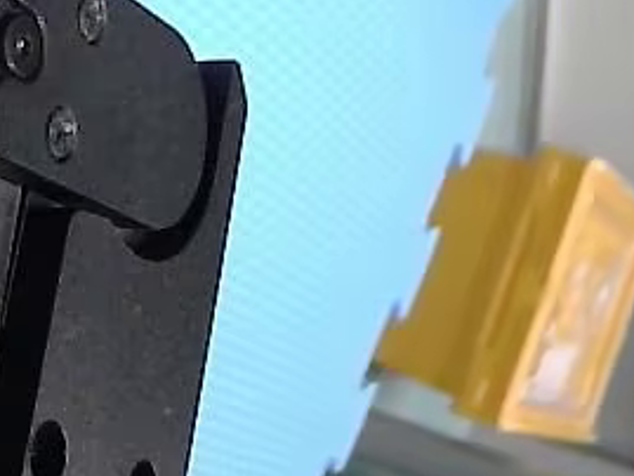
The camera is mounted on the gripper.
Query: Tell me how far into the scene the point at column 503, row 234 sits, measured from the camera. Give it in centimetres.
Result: 128 cm
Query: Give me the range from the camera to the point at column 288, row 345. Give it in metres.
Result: 0.47 m
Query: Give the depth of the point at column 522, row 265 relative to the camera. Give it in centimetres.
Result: 127 cm
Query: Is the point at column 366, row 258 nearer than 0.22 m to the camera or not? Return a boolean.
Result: False
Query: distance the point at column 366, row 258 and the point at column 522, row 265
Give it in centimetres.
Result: 79 cm
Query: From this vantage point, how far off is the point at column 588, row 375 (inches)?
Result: 55 in
